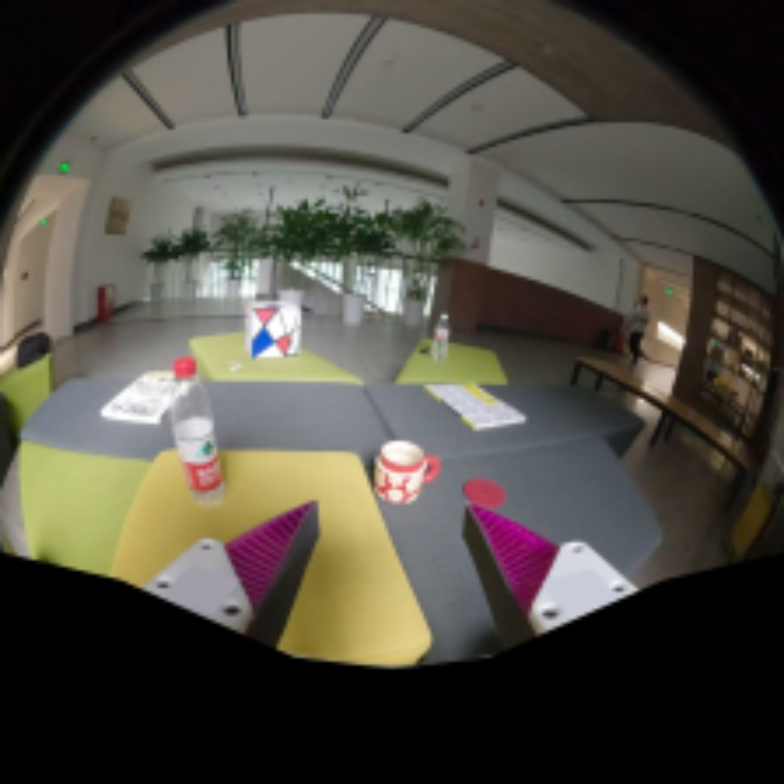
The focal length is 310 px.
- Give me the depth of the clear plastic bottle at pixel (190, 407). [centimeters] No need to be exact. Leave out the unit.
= 33
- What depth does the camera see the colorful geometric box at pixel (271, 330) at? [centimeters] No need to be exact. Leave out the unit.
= 115
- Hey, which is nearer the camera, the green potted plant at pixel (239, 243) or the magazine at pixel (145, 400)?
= magazine
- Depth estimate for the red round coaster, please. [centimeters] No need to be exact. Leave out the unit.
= 59
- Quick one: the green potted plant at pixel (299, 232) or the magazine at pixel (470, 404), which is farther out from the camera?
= green potted plant
